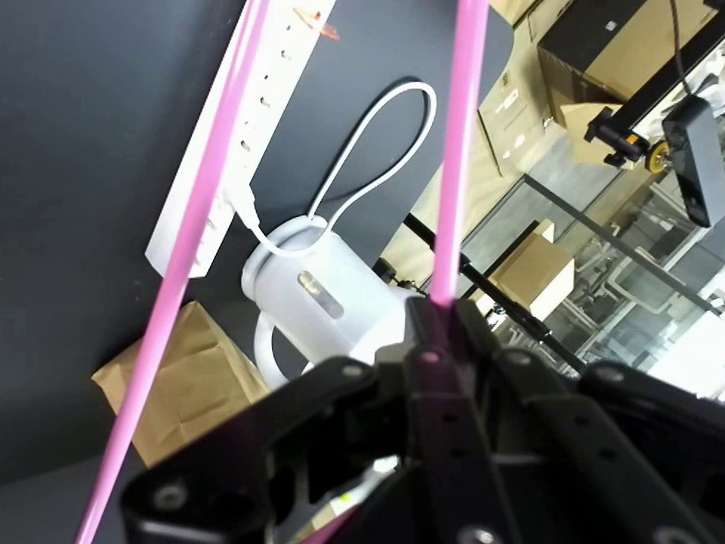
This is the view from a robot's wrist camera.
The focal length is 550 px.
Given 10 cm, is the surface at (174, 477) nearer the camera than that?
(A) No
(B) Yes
(B) Yes
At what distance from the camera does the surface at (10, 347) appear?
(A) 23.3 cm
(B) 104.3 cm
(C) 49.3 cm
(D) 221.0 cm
(C) 49.3 cm
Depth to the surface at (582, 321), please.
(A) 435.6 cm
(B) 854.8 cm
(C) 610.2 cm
(A) 435.6 cm
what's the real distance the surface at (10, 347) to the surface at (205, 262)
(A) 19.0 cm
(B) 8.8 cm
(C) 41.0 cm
(A) 19.0 cm
